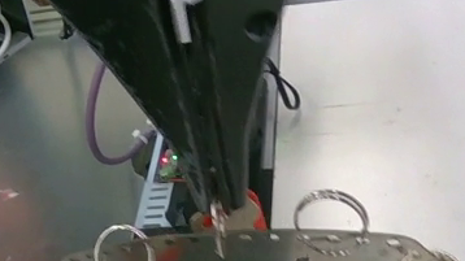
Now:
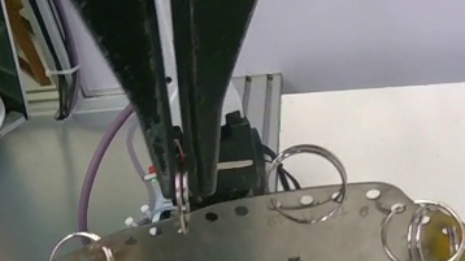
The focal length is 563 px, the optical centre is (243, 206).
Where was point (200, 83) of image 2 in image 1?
moved
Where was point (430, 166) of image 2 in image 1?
[428, 72]
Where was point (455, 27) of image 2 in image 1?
out of view
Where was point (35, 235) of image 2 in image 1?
[48, 150]
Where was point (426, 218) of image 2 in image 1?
moved
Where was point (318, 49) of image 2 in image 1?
out of view
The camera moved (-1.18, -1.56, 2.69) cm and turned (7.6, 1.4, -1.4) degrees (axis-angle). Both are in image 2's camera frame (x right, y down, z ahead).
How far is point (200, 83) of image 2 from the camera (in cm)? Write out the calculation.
Match in image 1: it moved, so can't triangulate
Depth by eye ≈ 13.7 cm
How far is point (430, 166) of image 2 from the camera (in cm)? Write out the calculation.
Match in image 1: (428, 72)
Lens distortion: small
With the camera's turn undone = (428, 72) rotated by (-7.6, -1.4, 1.4) degrees = (411, 154)
Parallax in x = 411 − 430 = -19 px
Pixels from centre = 411 − 243 = 168 px
Depth = (focal length × move right − pixels from centre × move ahead) ÷ parallax = (563 × (-1.18) − 168 × 2.69) ÷ (-19) = (-664.34 − 451.92) ÷ (-19) = -1116.26 ÷ (-19) = 58.8 cm
